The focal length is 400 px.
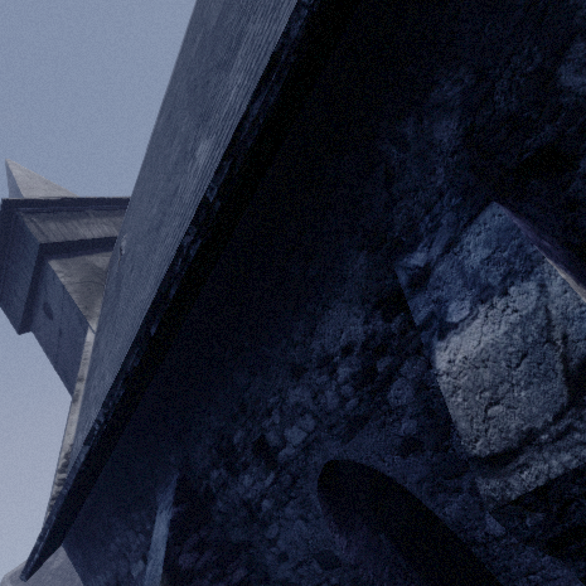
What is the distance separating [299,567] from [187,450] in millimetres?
1611

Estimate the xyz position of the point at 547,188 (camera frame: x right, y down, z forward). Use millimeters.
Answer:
(1297, -535, 2040)

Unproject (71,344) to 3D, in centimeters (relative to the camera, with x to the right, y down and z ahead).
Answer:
(-614, 142, 1121)

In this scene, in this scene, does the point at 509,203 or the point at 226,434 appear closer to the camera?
the point at 509,203

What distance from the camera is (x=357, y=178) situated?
8.59 ft

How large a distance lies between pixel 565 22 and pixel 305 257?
1929 mm

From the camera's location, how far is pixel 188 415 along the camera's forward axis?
14.2ft

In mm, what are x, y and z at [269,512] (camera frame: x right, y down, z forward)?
(-227, 2081, 3908)

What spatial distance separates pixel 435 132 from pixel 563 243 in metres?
0.90

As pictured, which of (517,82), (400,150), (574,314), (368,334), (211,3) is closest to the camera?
(574,314)

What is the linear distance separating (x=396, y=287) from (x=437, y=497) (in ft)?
4.85

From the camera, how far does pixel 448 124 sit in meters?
2.23

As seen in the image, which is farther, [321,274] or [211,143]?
[211,143]

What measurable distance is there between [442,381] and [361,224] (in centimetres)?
122

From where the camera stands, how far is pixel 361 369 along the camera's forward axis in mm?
2941

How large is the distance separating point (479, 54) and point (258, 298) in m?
2.21

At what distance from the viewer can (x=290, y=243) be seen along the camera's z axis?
305 cm

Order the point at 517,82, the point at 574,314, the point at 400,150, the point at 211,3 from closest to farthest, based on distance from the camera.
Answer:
the point at 574,314
the point at 517,82
the point at 400,150
the point at 211,3

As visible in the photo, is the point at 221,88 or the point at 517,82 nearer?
the point at 517,82

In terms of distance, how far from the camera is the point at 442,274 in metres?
2.08

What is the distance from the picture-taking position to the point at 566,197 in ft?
6.58

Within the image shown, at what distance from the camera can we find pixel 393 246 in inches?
102

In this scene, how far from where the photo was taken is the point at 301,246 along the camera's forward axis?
2992 mm
